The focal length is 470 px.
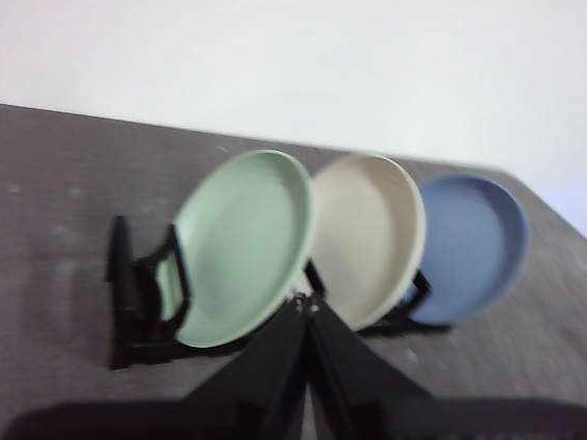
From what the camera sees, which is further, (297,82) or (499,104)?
(499,104)

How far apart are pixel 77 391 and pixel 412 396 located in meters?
0.389

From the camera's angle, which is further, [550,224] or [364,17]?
[550,224]

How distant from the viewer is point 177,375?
0.439 m

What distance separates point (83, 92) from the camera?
698 mm

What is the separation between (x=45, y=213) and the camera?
1.764 feet

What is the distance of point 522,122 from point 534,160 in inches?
6.00

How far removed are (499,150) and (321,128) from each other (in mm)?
475

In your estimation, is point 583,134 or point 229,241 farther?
point 583,134

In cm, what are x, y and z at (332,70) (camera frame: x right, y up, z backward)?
(6.7, 25.3, -80.2)

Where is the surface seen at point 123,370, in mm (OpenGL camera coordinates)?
(-148, -131, -423)

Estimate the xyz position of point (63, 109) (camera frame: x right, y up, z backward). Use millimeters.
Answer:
(-335, 162, -705)

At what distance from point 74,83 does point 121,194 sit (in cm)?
20.3

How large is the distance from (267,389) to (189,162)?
2.169 feet

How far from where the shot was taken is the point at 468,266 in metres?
0.563

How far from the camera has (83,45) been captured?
65.4 centimetres

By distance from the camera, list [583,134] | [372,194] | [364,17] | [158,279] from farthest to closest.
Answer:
[583,134]
[364,17]
[372,194]
[158,279]

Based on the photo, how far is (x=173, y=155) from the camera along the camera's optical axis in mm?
718

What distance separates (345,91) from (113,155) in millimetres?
406

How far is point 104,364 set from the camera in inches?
16.59

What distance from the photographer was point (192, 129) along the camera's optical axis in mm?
795

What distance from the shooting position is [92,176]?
0.615m

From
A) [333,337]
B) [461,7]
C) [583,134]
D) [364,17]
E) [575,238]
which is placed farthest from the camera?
[583,134]
